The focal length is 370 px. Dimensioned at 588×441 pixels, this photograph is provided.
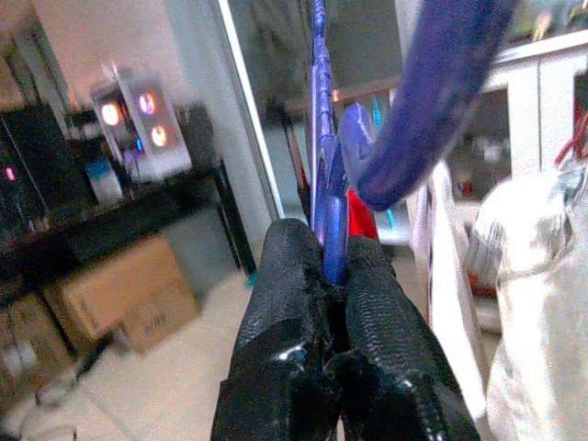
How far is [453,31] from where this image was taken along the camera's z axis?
0.185 feet

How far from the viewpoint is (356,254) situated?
81 millimetres

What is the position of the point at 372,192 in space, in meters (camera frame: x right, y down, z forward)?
(0.015, -0.004, 0.070)

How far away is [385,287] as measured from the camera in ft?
0.231

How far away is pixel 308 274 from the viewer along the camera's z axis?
72 millimetres

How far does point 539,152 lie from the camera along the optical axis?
0.891 meters

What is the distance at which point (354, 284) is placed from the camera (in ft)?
0.237

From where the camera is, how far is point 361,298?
0.068 metres

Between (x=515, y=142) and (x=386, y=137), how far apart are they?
1.019m

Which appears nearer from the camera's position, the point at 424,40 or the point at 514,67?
the point at 424,40

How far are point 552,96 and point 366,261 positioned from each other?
987mm

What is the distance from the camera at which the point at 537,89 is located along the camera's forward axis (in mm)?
847

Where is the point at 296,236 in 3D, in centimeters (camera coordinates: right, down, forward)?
(0.1, 0.5, 8.5)

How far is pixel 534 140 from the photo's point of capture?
2.920 ft

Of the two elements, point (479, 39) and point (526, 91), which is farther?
point (526, 91)

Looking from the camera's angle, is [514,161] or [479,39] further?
[514,161]

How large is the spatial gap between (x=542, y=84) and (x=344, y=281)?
3.257 feet

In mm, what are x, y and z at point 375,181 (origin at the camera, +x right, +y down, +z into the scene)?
(15, -6, 70)

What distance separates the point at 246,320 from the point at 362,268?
26 millimetres
